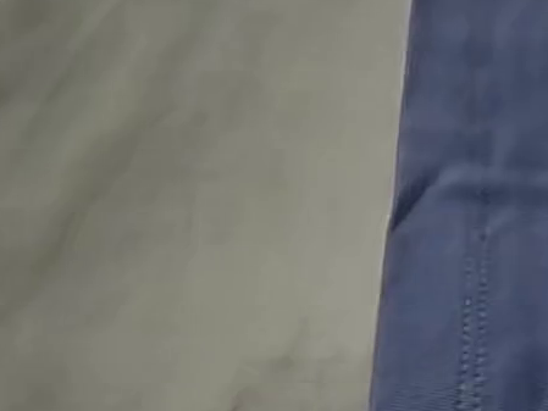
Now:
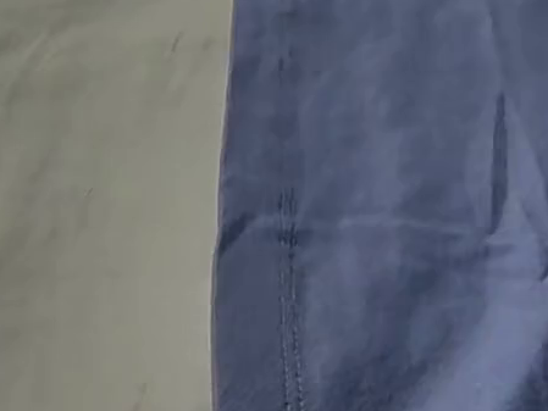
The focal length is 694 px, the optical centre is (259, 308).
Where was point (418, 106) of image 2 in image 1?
out of view
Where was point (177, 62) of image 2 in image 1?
out of view
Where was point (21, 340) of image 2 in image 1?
[144, 248]
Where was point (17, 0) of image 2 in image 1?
out of view
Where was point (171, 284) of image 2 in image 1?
[343, 200]
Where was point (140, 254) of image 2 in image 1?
[306, 159]
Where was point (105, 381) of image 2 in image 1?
[252, 311]
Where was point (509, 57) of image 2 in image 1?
out of view
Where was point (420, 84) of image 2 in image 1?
out of view
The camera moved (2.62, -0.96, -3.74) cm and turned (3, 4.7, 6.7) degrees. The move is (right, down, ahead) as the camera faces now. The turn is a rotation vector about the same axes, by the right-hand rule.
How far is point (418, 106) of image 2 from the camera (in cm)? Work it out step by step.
Same point in image 1: out of view, so can't triangulate
Depth ≈ 21.1 cm
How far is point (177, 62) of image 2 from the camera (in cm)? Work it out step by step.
Same point in image 1: out of view, so can't triangulate
Depth ≈ 21.5 cm
